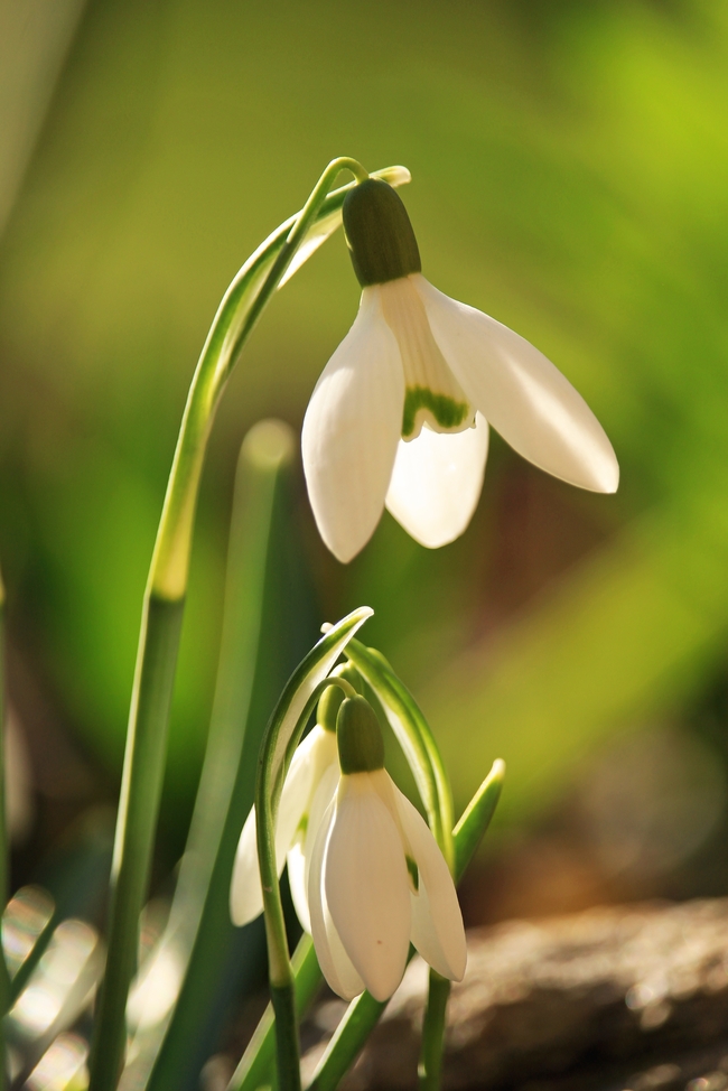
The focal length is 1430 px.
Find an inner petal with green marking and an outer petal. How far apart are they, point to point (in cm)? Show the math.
Inner petal with green marking: pixel (422, 366), depth ≈ 10.6 cm
Outer petal: pixel (355, 430), depth ≈ 9.9 cm
Gap across the image ≈ 0.7 cm
Depth gap = 10.6 - 9.9 = 0.7 cm
Straight-line distance = √(gap across the image² + depth gap²) = √(0.7² + 0.7²) = 1.0 cm
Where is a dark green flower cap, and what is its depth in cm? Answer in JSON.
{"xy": [379, 234], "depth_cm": 10.7}
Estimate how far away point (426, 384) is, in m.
0.106
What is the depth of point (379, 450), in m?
0.099
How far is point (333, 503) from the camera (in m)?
0.098
